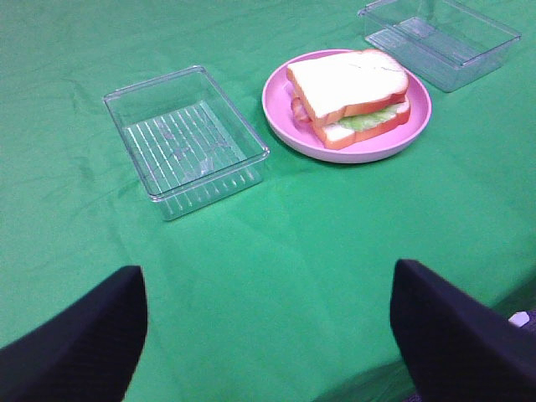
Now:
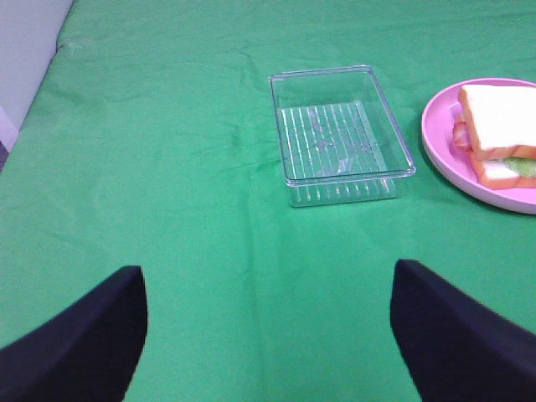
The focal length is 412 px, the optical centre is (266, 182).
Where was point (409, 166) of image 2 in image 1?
[263, 149]
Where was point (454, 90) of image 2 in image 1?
[282, 70]
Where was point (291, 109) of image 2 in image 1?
[137, 125]
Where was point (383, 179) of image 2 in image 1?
[245, 168]
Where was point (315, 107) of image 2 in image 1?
[161, 117]
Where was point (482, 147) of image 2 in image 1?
[318, 116]
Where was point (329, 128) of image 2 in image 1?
[181, 134]
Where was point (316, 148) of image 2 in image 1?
[174, 157]
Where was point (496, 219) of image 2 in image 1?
[347, 174]
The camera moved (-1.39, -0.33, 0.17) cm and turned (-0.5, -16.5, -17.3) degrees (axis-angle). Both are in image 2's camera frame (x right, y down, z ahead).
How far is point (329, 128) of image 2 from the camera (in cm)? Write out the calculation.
Same point in image 1: (181, 134)
Lens distortion: small
With the camera's turn undone = (181, 134) rotated by (0.5, 16.5, 17.3) degrees = (318, 126)
Parallax in x = 318 - 329 = -11 px
Pixels from centre = 318 - 266 = 52 px
Depth = (focal length * move right - pixels from centre * move ahead) / parallax = (412 * (-1.39) - 52 * 0.17) / (-11) = (-572.68 - 8.84) / (-11) = -581.52 / (-11) = 52.9 cm
